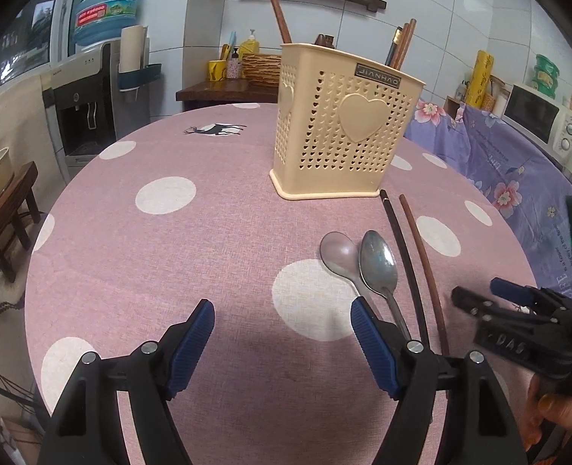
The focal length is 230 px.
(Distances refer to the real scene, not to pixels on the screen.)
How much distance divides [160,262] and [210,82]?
38.27 inches

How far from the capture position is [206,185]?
24.1 centimetres

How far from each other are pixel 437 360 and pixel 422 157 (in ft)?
1.697

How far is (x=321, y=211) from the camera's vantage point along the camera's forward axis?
9.20 inches

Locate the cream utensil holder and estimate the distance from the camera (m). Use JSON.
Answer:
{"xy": [342, 137], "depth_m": 0.204}

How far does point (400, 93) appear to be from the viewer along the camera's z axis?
0.175 meters

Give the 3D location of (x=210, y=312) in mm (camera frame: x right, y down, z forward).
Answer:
(-38, 40, 108)

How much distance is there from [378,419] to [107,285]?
21.1 cm

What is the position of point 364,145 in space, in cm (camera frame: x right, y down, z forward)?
(8.2, -9.0, 21.9)

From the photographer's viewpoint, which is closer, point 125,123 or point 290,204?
point 290,204

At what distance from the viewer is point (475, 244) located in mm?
241

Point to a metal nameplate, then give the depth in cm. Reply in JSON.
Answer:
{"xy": [378, 78], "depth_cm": 16.0}

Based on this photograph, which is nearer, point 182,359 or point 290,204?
point 182,359

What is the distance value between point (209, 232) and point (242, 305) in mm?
76

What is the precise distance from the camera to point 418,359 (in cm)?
6.2

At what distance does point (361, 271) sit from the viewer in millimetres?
174

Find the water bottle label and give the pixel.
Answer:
(105, 14)

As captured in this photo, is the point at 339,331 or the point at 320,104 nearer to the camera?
the point at 339,331

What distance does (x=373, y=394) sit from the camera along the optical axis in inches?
4.37

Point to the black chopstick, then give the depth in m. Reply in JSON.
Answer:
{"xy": [404, 259], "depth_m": 0.197}

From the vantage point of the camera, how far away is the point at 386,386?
0.062 metres
